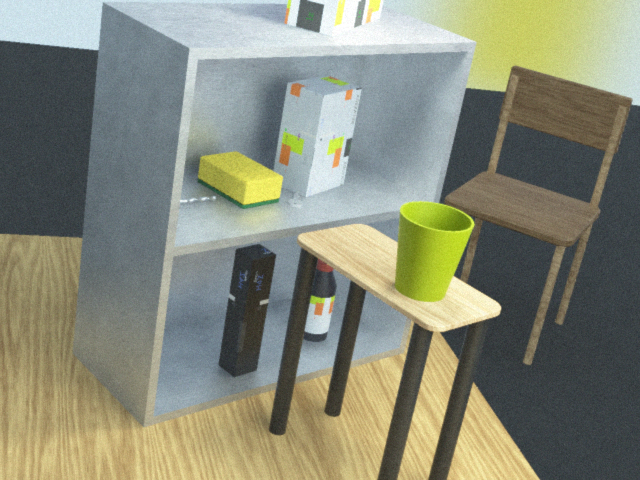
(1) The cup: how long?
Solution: 0.12 meters
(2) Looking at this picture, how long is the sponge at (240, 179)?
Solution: 0.13 meters
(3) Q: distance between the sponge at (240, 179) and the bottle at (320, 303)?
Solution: 0.29 meters
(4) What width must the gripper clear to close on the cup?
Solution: 0.08 meters
